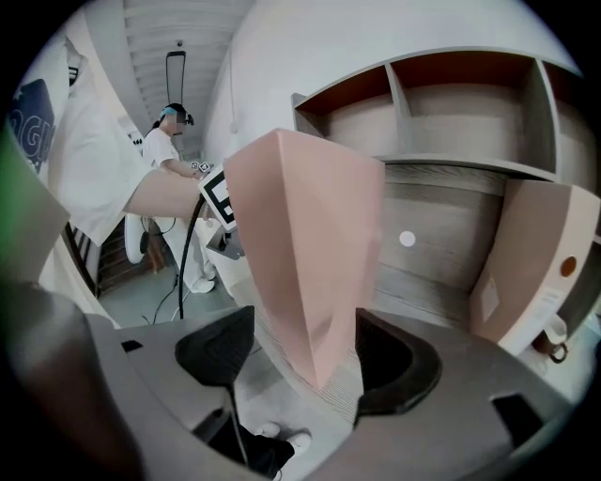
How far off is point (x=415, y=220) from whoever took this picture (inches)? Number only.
13.5
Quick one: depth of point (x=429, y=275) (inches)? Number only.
13.6
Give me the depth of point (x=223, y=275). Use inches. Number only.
36.2
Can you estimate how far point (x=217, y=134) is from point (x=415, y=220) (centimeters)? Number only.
238.4
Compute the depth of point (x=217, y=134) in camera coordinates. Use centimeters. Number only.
153.4
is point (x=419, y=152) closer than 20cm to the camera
No
